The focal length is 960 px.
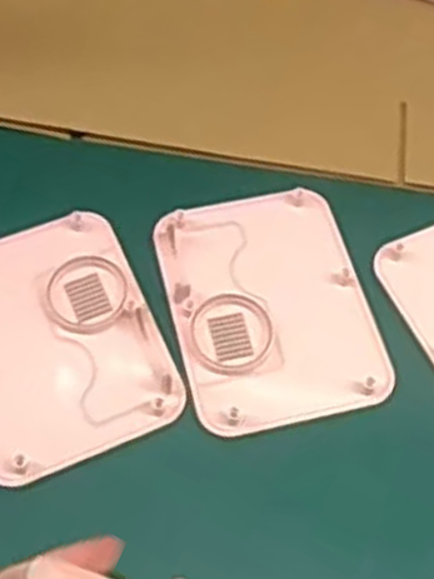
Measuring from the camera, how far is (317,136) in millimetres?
555

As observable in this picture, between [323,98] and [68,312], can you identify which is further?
[323,98]

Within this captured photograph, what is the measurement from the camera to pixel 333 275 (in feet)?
1.643

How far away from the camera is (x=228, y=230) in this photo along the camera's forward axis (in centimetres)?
51.0

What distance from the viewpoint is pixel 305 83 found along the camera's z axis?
0.578m

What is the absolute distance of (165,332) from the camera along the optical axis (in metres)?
0.480

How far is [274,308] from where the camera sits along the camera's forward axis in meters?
0.490

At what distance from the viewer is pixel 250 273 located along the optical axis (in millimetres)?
499

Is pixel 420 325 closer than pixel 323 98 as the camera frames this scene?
Yes

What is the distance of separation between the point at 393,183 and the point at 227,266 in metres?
0.109

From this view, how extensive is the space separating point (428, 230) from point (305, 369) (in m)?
0.106

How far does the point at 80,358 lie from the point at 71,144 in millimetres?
135

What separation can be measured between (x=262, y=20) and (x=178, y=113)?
9.4 cm

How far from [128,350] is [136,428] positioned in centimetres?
3.8

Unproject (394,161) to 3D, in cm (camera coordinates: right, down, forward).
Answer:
(10.1, -7.2, 53.9)

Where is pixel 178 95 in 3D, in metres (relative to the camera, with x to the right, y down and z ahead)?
(-0.024, -0.117, 0.571)

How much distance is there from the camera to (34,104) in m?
0.556

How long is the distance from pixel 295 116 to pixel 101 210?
133 millimetres

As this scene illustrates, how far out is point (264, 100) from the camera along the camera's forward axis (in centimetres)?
57.2

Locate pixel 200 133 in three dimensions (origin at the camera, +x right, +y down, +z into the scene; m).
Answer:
(-0.010, -0.092, 0.558)
